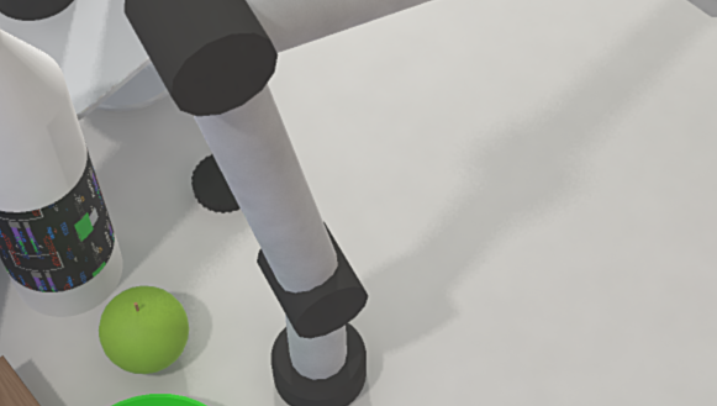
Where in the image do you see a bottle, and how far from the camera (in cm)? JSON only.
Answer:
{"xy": [25, 163], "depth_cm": 86.4}

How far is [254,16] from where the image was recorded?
24.45 inches

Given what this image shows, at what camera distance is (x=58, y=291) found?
100.3 centimetres

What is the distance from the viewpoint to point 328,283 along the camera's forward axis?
2.778ft

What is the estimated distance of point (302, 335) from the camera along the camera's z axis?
870 mm

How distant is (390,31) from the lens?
119.8 cm

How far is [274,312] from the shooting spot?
1036 mm

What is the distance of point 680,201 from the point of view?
109.0 centimetres
